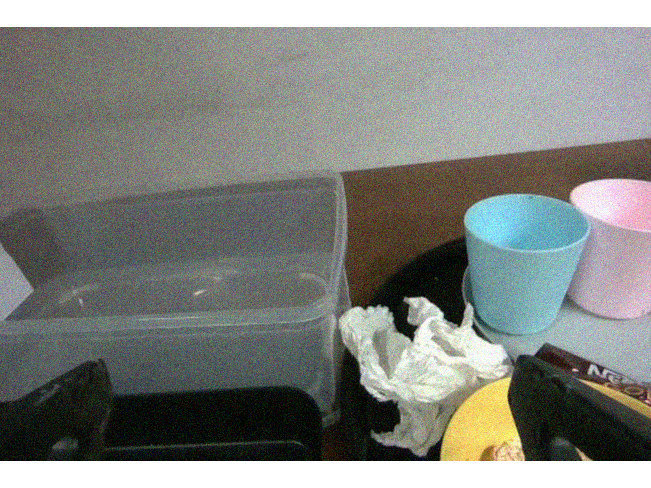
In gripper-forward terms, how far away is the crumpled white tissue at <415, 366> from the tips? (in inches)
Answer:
4.4 inches
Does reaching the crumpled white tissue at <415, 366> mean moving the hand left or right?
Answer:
right
